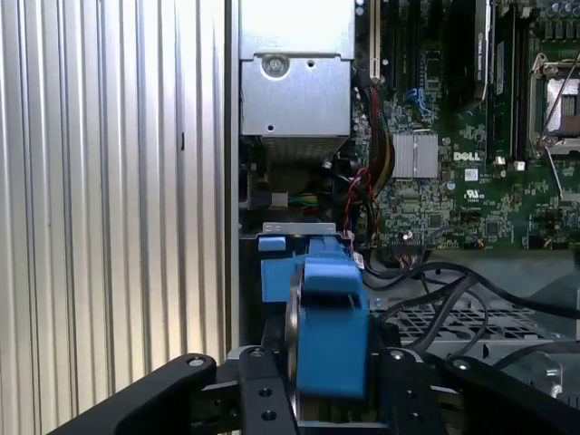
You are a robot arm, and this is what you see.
Camera-to-green motherboard at x=453, y=181 range?
[a] 19.2 centimetres [b] 62.0 centimetres [c] 34.5 centimetres
[c] 34.5 centimetres
At what distance from the camera does the point at x=248, y=237 appear?
[a] 13.0 centimetres [b] 22.0 centimetres
[b] 22.0 centimetres
farther from camera: the point at x=224, y=308 than the point at x=493, y=333?
[a] No [b] Yes
[b] Yes
Can you tell how far the point at x=304, y=143 is from the camera?
[a] 109.2 centimetres [b] 23.0 centimetres [c] 38.7 centimetres [d] 65.0 centimetres
[b] 23.0 centimetres
